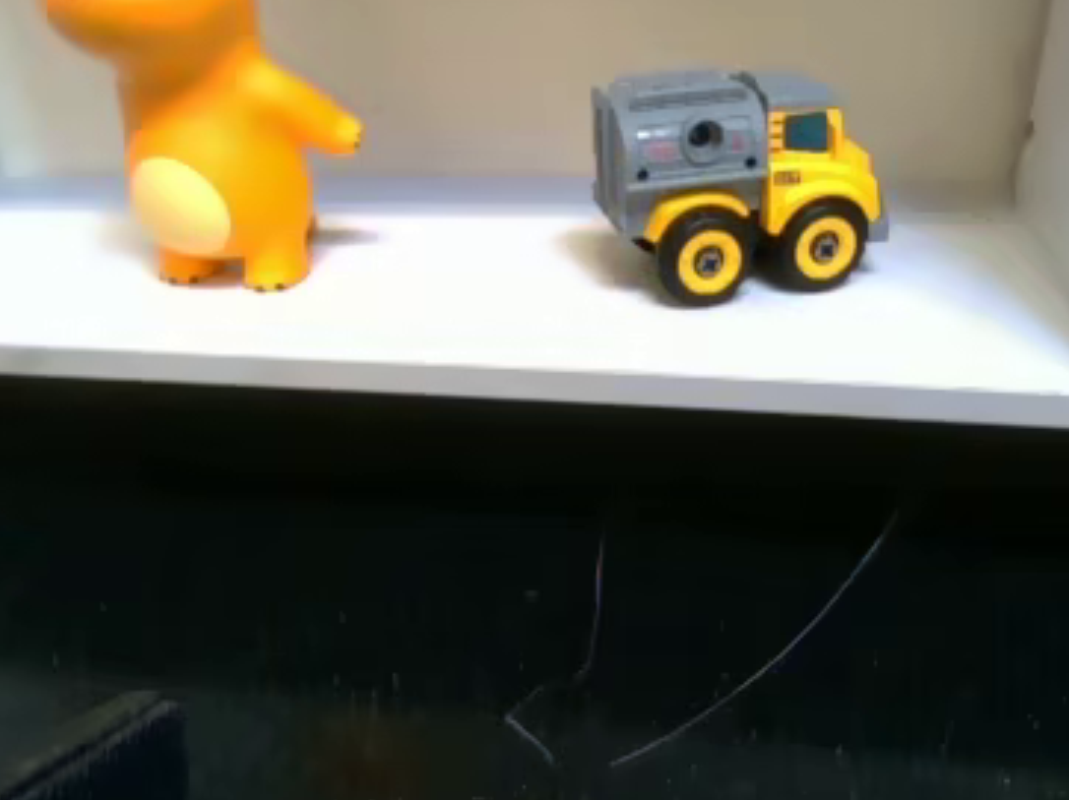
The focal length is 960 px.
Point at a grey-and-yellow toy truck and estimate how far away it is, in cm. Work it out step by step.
Pixel: (727, 157)
Opposite edges: (726, 76), (747, 263)
Apparent size = sqrt((747 - 726)**2 + (263 - 76)**2) = 188 px
Actual size ~ 6.1 cm
Distance = focal length * actual size / apparent size = 960 * 6.1 / 188 = 31.1 cm
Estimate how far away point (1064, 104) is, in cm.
35.2
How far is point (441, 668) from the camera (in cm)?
32.1
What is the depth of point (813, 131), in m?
0.320
